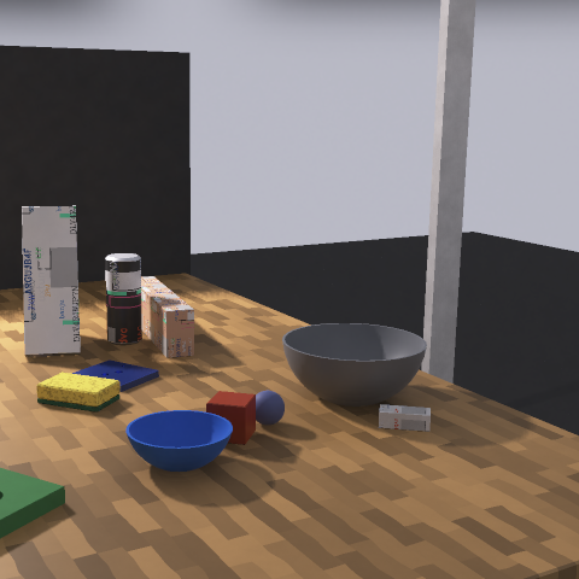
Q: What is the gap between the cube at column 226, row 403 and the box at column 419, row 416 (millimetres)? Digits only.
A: 142
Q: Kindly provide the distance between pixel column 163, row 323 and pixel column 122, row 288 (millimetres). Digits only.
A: 89
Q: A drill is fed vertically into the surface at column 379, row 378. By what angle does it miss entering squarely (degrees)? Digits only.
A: 69
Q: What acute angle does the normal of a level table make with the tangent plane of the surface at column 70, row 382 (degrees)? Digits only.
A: 89
